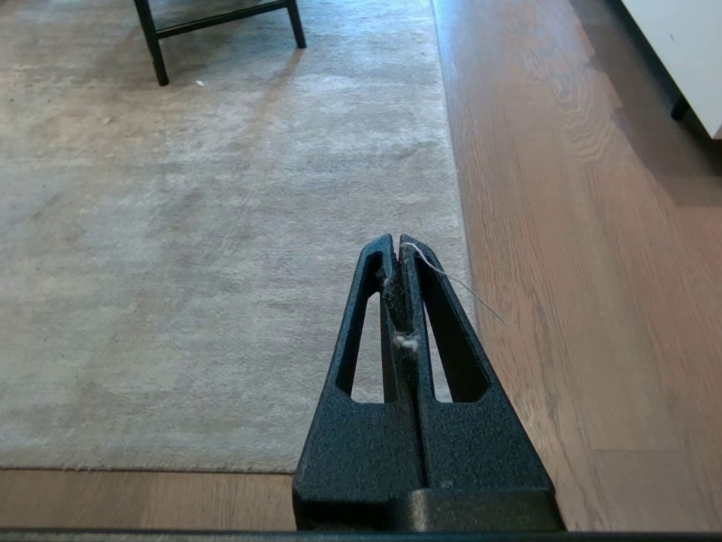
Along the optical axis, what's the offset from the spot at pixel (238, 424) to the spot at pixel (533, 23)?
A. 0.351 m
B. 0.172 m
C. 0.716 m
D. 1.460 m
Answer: C
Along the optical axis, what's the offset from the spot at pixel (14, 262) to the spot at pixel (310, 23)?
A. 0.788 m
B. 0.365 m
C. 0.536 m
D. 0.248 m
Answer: C
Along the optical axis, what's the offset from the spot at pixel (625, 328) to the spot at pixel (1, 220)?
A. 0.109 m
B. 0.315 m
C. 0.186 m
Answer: C
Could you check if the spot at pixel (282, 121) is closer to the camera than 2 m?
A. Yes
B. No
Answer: A
